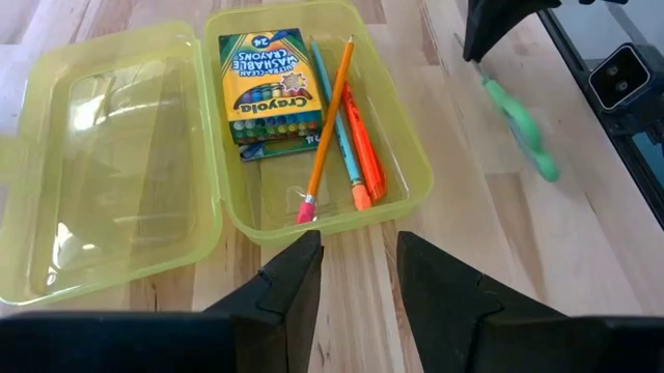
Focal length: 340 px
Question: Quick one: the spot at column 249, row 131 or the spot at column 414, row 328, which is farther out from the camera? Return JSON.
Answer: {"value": "spot at column 249, row 131"}

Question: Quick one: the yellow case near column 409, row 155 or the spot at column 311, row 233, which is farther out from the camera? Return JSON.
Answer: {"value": "yellow case near column 409, row 155"}

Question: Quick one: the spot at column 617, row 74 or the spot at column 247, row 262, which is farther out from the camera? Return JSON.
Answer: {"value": "spot at column 617, row 74"}

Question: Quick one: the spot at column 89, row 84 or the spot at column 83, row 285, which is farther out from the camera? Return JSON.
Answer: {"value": "spot at column 89, row 84"}

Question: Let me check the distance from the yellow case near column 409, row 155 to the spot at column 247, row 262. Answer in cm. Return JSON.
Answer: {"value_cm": 14.5}

